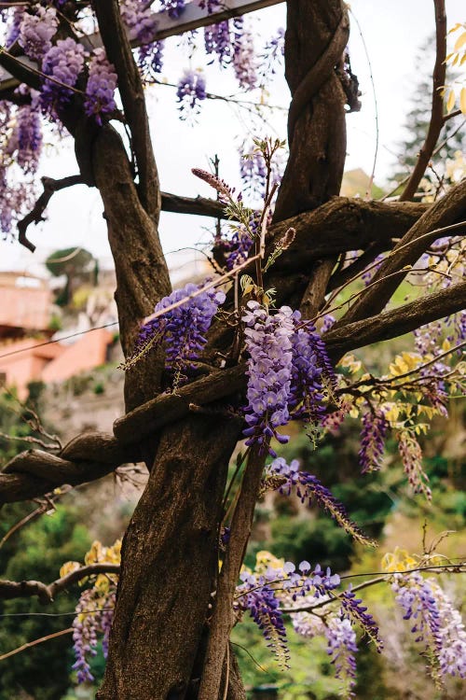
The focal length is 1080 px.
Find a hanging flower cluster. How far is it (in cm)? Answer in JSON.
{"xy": [281, 372], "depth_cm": 129.0}
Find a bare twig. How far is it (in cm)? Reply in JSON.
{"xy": [43, 204], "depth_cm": 179.2}
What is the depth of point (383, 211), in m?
1.523
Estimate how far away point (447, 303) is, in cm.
133.0
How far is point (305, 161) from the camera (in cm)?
155.9
